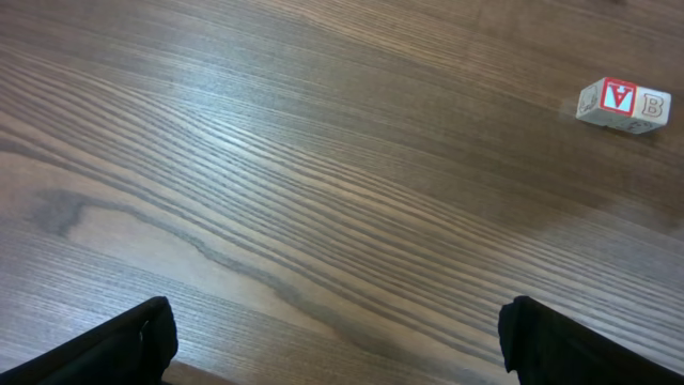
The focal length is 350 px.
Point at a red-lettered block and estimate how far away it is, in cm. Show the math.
Pixel: (627, 107)
Opposite edges: (619, 128), (629, 82)
Size in the image = √((629 - 619)² + (128 - 82)²) = 47 px
True size ≈ 4.1 cm
Depth = focal length · true size / size in the image = 350 · 4.1 / 47 = 30.5 cm
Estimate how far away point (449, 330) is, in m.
0.31
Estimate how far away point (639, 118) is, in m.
0.30
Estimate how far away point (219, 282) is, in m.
0.31
